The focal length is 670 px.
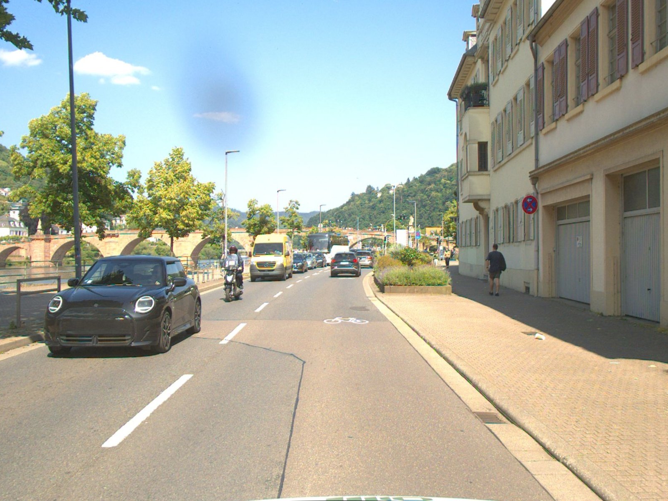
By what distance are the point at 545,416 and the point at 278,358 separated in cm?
442

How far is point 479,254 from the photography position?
35.1 m

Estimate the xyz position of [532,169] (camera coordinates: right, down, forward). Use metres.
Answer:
(6.65, -2.60, 22.53)

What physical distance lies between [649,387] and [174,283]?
7487mm

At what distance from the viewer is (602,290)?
15817 mm

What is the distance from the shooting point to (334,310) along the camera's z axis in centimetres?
1739

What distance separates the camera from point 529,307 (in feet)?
58.7

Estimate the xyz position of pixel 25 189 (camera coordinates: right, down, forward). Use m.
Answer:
(-14.03, -2.65, 30.87)

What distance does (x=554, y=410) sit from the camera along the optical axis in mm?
6392

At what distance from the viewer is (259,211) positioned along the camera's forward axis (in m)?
68.2

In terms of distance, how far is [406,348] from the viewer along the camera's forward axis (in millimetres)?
10802

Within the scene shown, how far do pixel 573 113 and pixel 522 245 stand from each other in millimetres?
7132

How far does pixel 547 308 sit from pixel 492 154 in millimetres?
14356

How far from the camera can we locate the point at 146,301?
10154 millimetres

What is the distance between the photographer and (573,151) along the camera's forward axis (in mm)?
18083

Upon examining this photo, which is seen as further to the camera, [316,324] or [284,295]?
[284,295]

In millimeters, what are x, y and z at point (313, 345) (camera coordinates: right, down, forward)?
(-328, 1466, 10938)

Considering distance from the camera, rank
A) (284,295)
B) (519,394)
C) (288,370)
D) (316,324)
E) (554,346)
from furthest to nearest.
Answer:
(284,295) → (316,324) → (554,346) → (288,370) → (519,394)

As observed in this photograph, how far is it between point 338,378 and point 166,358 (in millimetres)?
2754

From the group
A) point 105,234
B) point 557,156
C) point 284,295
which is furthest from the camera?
point 105,234

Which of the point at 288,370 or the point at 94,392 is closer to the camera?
the point at 94,392

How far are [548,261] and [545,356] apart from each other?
38.6 feet
